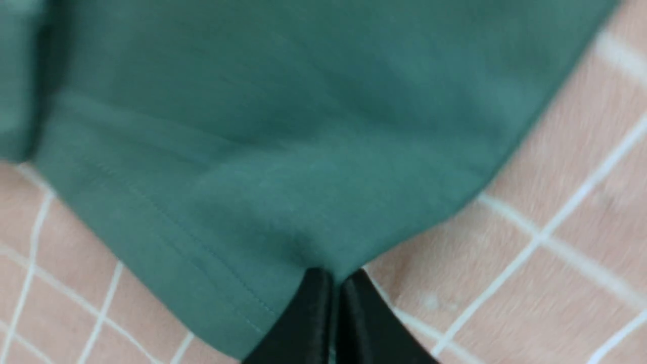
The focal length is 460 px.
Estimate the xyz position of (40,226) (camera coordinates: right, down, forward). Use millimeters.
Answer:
(-120, 16, 193)

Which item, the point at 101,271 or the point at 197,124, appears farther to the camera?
the point at 101,271

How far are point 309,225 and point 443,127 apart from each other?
52mm

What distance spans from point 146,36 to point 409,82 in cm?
8.4

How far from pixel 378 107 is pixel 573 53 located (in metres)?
0.053

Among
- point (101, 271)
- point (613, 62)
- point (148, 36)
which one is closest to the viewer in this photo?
point (613, 62)

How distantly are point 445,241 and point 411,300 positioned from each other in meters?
0.026

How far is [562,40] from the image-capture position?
119mm

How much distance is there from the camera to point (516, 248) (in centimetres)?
14.5

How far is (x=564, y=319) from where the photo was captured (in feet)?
0.493

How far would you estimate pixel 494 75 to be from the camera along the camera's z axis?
126 millimetres

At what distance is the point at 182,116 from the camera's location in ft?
0.505

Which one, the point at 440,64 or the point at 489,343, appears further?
the point at 489,343

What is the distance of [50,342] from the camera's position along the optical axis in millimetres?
219

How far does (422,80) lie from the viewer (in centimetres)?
13.0

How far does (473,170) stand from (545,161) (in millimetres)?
20

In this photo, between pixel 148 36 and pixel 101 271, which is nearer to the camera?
pixel 148 36

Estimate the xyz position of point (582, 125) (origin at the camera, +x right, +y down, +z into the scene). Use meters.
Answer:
(0.071, -0.017, 0.127)

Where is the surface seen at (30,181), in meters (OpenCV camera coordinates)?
(-0.119, -0.002, 0.185)

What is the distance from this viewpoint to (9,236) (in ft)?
0.658

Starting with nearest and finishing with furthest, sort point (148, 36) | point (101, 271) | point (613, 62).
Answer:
point (613, 62), point (148, 36), point (101, 271)

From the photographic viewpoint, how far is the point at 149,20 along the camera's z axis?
143 millimetres

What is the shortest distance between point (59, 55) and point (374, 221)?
0.397 ft
